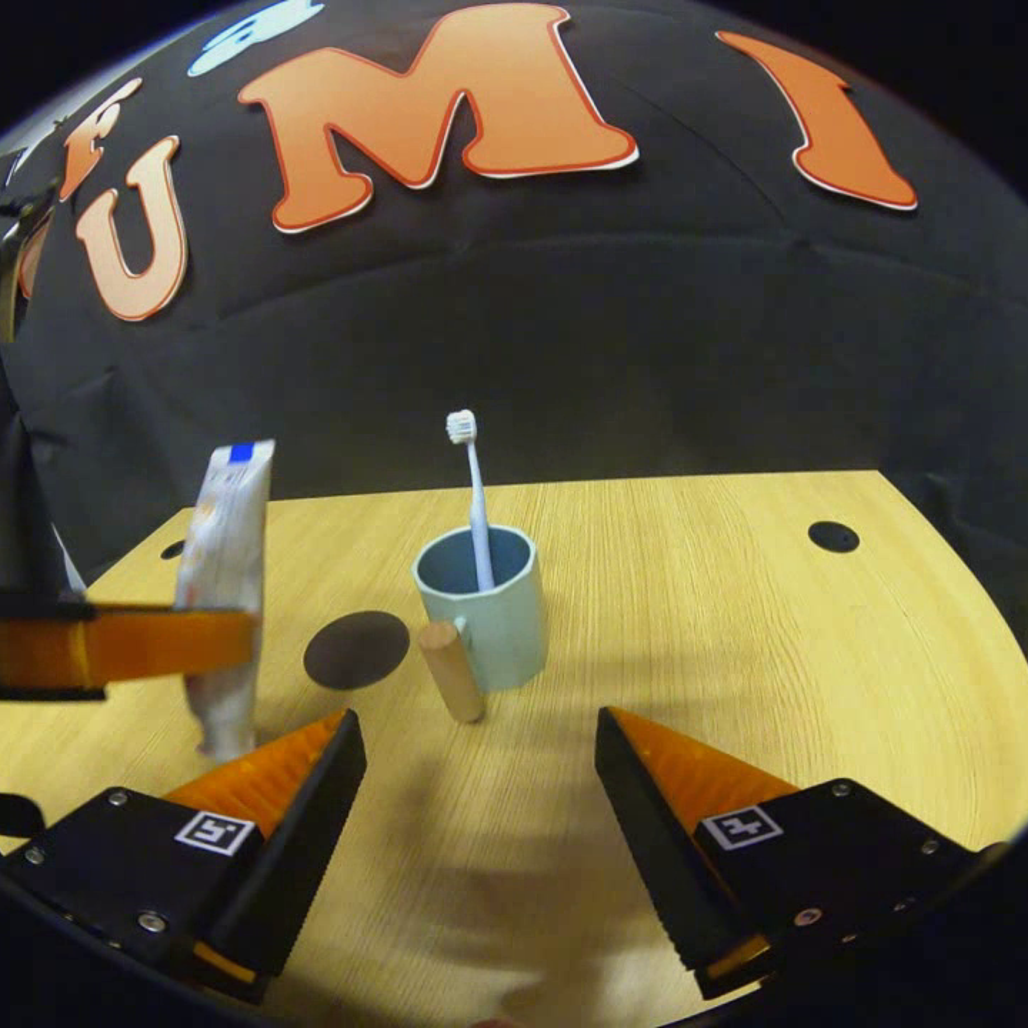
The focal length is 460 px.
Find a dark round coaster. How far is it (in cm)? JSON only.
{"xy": [361, 644], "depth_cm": 35.3}
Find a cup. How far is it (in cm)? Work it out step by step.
Pixel: (496, 616)
Endpoints: (428, 616), (540, 601)
Size in pixels = √((540 - 428)² + (616 - 601)²) = 113 px
True size ≈ 6.4 cm
Depth = focal length · true size / size in pixels = 460 · 6.4 / 113 = 26.1 cm
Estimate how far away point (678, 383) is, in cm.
39.3
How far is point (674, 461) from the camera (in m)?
0.461
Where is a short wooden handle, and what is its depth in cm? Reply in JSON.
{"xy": [439, 640], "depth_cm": 21.4}
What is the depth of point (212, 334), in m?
0.467
